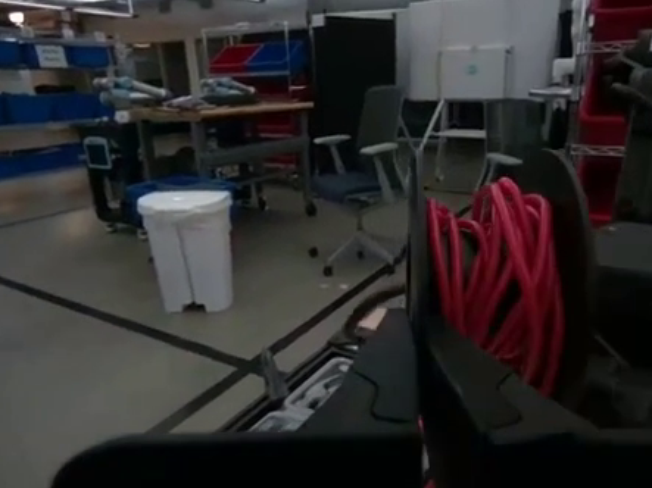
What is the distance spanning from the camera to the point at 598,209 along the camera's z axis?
157.6 centimetres

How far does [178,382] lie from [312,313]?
30.42 inches

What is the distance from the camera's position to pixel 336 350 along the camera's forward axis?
2.197 feet

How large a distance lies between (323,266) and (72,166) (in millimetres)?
3438

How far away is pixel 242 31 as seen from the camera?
18.094ft

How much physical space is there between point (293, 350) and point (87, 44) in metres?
4.55

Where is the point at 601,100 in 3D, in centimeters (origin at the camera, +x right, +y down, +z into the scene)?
(95.2, -49.8, 155.6)

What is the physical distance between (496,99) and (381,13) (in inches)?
62.08

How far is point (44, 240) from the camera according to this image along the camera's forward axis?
398.5cm

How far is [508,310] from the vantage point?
0.11 metres

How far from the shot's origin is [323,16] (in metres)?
4.60

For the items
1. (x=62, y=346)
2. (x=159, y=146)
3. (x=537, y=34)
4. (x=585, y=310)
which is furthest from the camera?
(x=537, y=34)

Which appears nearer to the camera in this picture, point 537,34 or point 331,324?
point 331,324

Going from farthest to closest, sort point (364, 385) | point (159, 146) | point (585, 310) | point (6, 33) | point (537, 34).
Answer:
point (6, 33), point (537, 34), point (159, 146), point (585, 310), point (364, 385)

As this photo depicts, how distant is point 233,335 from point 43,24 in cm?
500.8

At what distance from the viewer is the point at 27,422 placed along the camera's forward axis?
1862mm

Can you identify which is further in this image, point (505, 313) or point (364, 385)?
point (505, 313)

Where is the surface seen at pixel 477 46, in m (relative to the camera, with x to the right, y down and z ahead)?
(1.483, -1.937, 4.546)

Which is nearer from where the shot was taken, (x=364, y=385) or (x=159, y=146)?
(x=364, y=385)

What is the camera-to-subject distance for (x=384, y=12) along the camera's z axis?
502.1cm

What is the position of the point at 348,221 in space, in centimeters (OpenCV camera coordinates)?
(19.8, -19.3, 411.0)

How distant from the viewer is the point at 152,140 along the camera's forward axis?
3627 mm

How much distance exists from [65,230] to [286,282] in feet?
7.66
